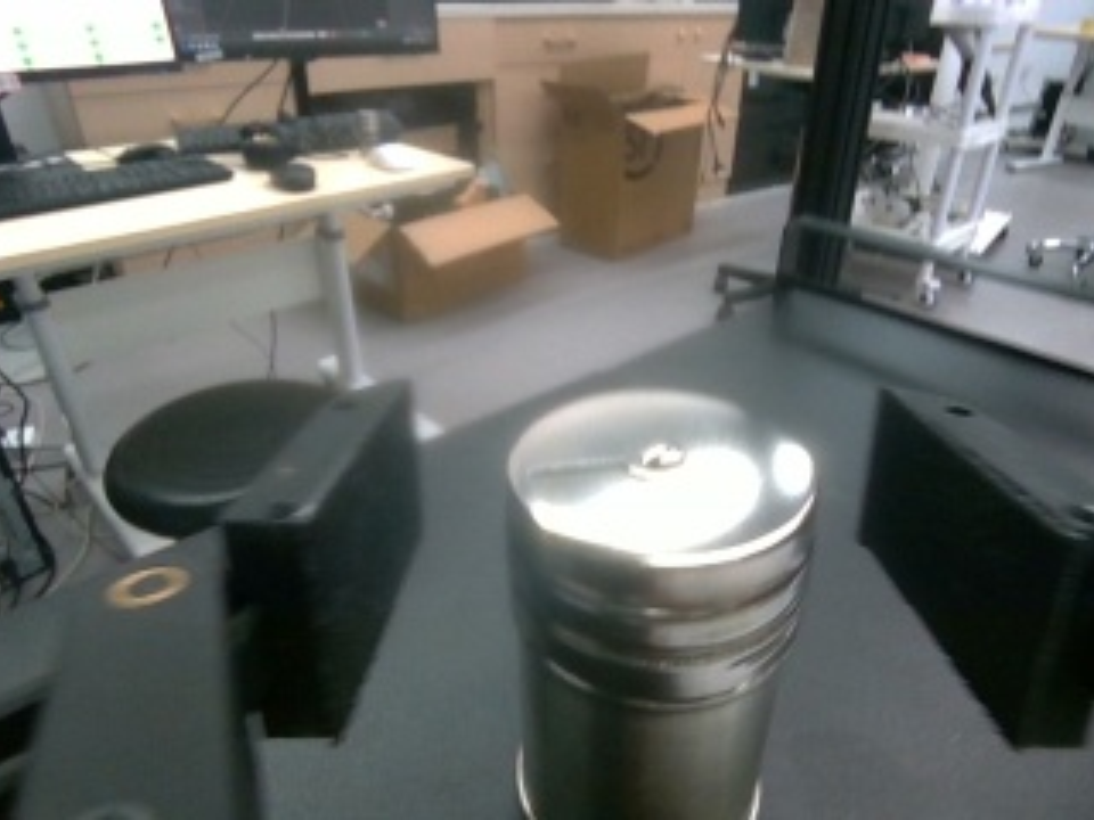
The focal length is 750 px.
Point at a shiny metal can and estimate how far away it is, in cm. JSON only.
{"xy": [658, 599], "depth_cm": 8.2}
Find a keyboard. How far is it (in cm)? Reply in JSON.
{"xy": [63, 189], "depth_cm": 111.3}
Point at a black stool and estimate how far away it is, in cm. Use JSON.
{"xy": [210, 449], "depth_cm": 90.4}
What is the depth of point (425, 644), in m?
0.169
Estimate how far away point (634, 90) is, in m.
2.798
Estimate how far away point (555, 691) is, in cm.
9.7
